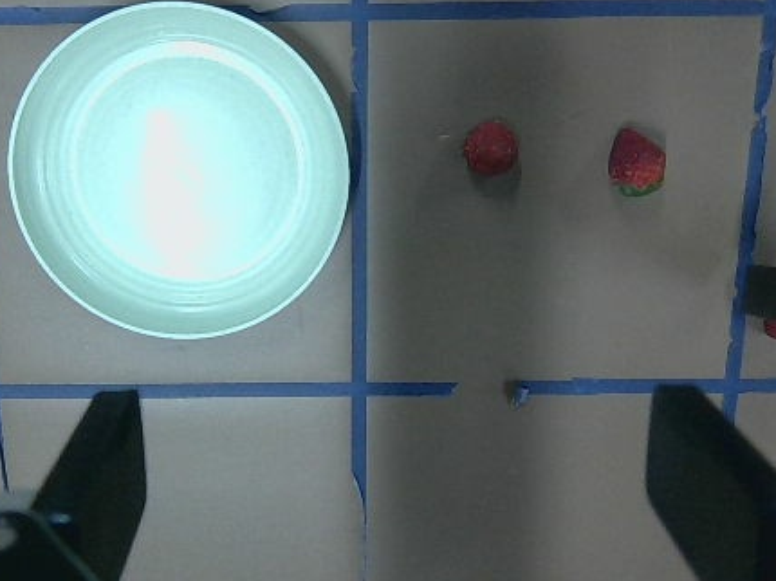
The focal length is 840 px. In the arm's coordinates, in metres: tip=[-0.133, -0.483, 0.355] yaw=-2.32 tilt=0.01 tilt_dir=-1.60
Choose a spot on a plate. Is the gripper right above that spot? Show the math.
Plate: at (177, 159)
Where the gripper would land: (361, 155)
Offset right in the image ≈ -0.108 m
Offset up in the image ≈ 0.000 m
Image right, in the arm's axes = (cos(yaw), sin(yaw)) = (cos(-2.32), sin(-2.32)) = (-0.681, -0.732)
Image up, in the arm's axes = (-sin(yaw), cos(yaw)) = (0.732, -0.681)
Move = offset right × image right + offset up × image up = -0.108 × (-0.681, -0.732) + 0.000 × (0.732, -0.681) = (0.074, 0.079) m
New position = tip + move = (-0.133, -0.483) + (0.074, 0.079) = (-0.059, -0.404) m
Distance to move = √(0.074² + 0.079²) = 0.108 m
Lined up (within 0.02 m)? 0.108 ≥ 0.02, so no
